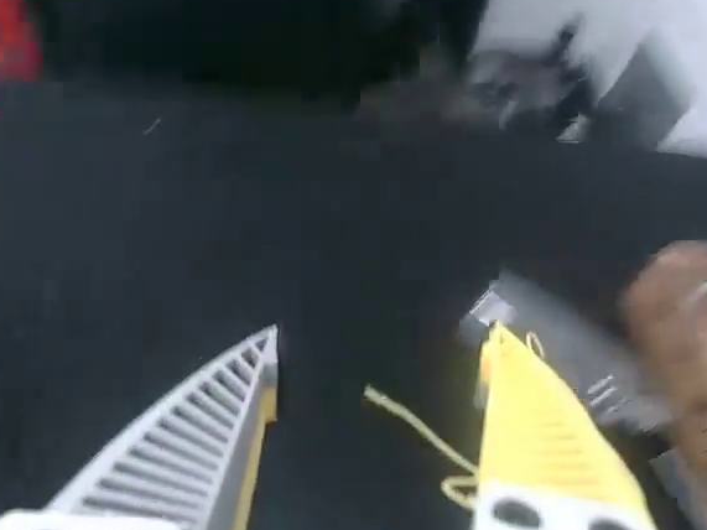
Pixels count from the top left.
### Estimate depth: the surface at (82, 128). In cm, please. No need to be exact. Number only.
39

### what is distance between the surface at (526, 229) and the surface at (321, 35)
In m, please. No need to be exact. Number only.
0.48

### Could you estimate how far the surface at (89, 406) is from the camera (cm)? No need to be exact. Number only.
28

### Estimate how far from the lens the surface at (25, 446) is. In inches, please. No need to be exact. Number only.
10

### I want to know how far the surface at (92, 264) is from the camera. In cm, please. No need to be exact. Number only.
33

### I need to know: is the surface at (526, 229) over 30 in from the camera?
No.

